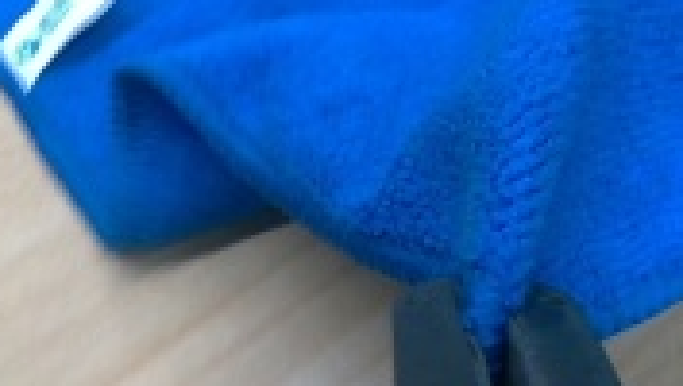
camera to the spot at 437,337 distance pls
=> 9.4 centimetres
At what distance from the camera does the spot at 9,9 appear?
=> 22.7 centimetres
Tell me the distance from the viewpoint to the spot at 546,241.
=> 13.5 centimetres
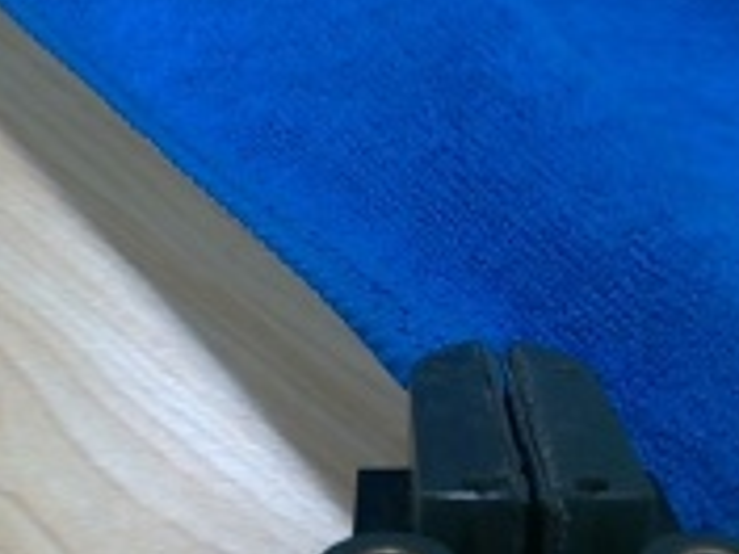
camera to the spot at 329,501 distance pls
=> 14.5 centimetres
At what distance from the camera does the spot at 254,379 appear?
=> 16.0 centimetres
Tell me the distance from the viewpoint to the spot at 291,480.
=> 14.8 centimetres
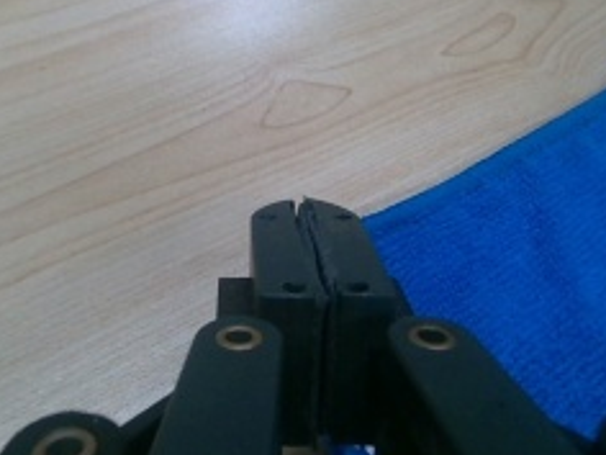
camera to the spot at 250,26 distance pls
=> 17.5 centimetres
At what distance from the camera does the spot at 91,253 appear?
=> 12.7 centimetres
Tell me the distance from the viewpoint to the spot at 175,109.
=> 15.3 centimetres
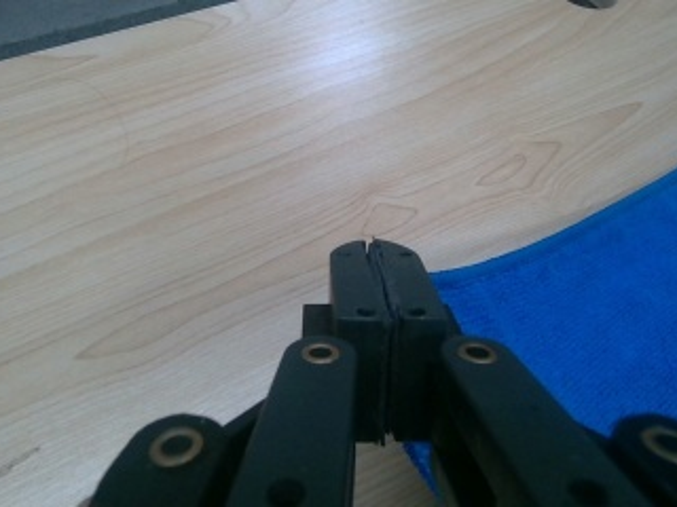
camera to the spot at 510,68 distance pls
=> 28.4 centimetres
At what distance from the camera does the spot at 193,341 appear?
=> 17.7 centimetres
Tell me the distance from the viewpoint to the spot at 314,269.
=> 19.9 centimetres
